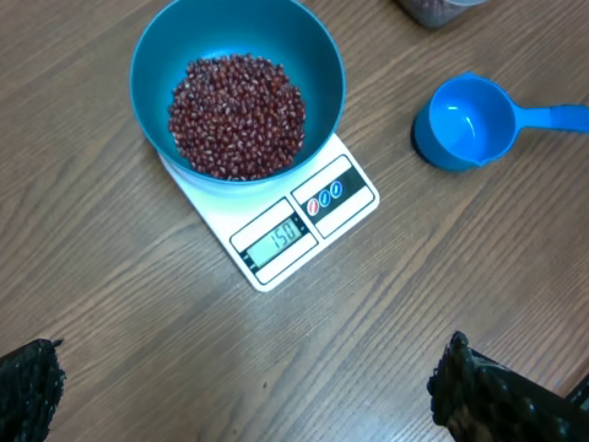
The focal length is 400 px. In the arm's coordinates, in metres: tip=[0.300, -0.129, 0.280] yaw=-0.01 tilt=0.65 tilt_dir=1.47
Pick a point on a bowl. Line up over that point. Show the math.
Bowl: at (271, 30)
Where the gripper would land: (234, 315)
Offset right in the picture ≈ 0.028 m
Offset up in the picture ≈ 0.249 m
Picture right, in the arm's axes = (cos(yaw), sin(yaw)) = (cos(-0.01), sin(-0.01)) = (1.000, -0.010)
Picture up, in the arm's axes = (-sin(yaw), cos(yaw)) = (0.010, 1.000)
Move = offset right × picture right + offset up × picture up = 0.028 × (1.000, -0.010) + 0.249 × (0.010, 1.000) = (0.030, 0.249) m
Target = tip + move = (0.300, -0.129) + (0.030, 0.249) = (0.330, 0.120) m
Length of the move = √(0.030² + 0.249²) = 0.251 m
Already lined up (within 0.02 m)? 0.251 ≥ 0.02, so no
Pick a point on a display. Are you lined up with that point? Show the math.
Display: at (276, 240)
Where the gripper would land: (234, 315)
Offset right in the picture ≈ 0.038 m
Offset up in the picture ≈ 0.069 m
Picture right, in the arm's axes = (cos(yaw), sin(yaw)) = (cos(-0.01), sin(-0.01)) = (1.000, -0.010)
Picture up, in the arm's axes = (-sin(yaw), cos(yaw)) = (0.010, 1.000)
Move = offset right × picture right + offset up × picture up = 0.038 × (1.000, -0.010) + 0.069 × (0.010, 1.000) = (0.039, 0.069) m
Target = tip + move = (0.300, -0.129) + (0.039, 0.069) = (0.339, -0.060) m
Length of the move = √(0.039² + 0.069²) = 0.079 m
Lined up (within 0.02 m)? 0.079 ≥ 0.02, so no
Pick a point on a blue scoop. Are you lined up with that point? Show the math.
Blue scoop: at (470, 122)
Where the gripper would land: (234, 315)
Offset right in the picture ≈ 0.244 m
Offset up in the picture ≈ 0.197 m
Picture right, in the arm's axes = (cos(yaw), sin(yaw)) = (cos(-0.01), sin(-0.01)) = (1.000, -0.010)
Picture up, in the arm's axes = (-sin(yaw), cos(yaw)) = (0.010, 1.000)
Move = offset right × picture right + offset up × picture up = 0.244 × (1.000, -0.010) + 0.197 × (0.010, 1.000) = (0.246, 0.195) m
Target = tip + move = (0.300, -0.129) + (0.246, 0.195) = (0.546, 0.066) m
Length of the move = √(0.246² + 0.195²) = 0.314 m
Lined up (within 0.02 m)? 0.314 ≥ 0.02, so no
